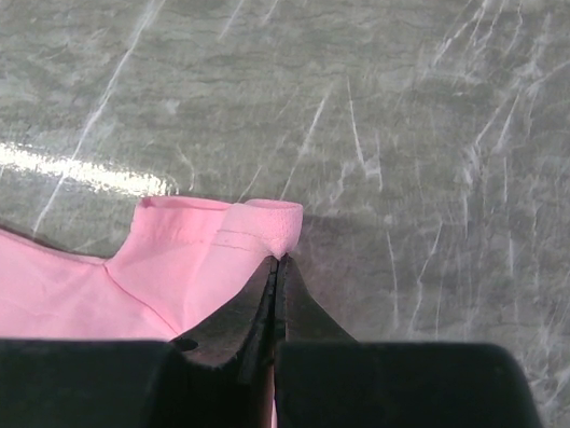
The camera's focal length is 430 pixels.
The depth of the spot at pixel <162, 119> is 24.2 centimetres.
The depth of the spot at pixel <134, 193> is 24.1 centimetres.
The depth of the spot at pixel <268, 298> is 10.6 centimetres.
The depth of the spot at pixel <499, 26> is 24.8 centimetres.
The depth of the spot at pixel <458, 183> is 24.8 centimetres.
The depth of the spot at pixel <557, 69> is 25.0 centimetres.
